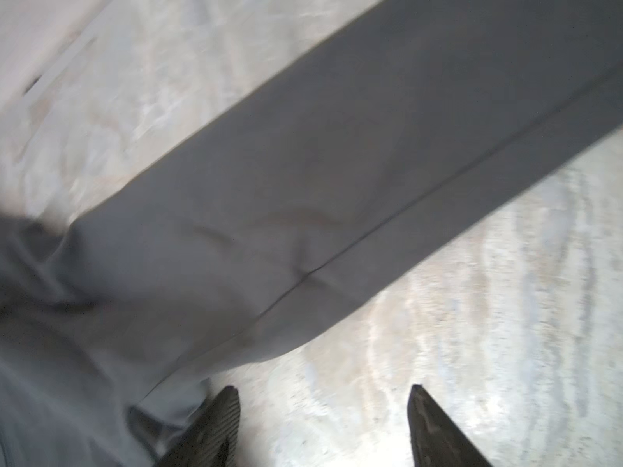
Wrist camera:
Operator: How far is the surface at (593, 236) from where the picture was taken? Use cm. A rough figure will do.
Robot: approx. 15 centimeters
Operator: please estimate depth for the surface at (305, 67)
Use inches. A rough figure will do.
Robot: approx. 7 inches
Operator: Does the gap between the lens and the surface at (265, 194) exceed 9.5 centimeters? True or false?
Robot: true
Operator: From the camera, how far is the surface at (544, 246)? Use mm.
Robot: approx. 151 millimeters
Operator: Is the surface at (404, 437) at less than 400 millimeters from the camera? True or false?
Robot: true
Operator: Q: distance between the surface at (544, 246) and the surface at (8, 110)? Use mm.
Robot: approx. 453 millimeters
